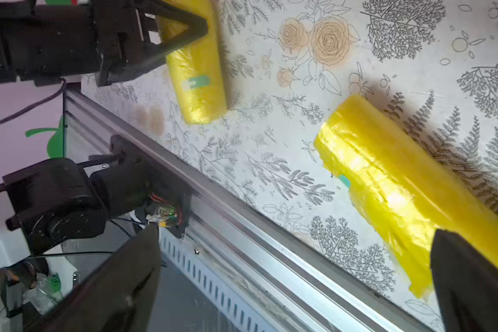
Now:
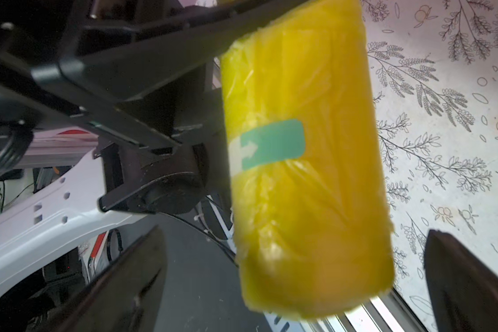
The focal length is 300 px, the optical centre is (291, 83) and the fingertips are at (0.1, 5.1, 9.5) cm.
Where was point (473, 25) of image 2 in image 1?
[233, 6]
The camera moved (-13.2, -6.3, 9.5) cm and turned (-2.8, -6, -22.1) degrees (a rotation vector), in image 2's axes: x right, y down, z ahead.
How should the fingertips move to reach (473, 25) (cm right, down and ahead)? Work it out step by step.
Same point in image 1: (233, 6)
Lens distortion: small
Corrected for the turn = (233, 6) rotated by (2.8, 6, 22.1) degrees = (300, -19)
Parallax in x = 300 - 473 = -173 px
Pixels from centre = 300 - 291 = 9 px
Depth = (focal length * move right - pixels from centre * move ahead) / parallax = (300 * (-13.2) - 9 * 9.5) / (-173) = (-3960 - 85.5) / (-173) = -4045.5 / (-173) = 23.4 cm
Right of the camera: about 14.2 cm
Down from the camera: about -4.2 cm
From the fingertips = (right, down, depth) - fingertips = (14.2, -4.2, 23.4) - (0.1, 5.1, 9.5) = (14.1, -9.3, 13.9) cm
Between the fingers? no
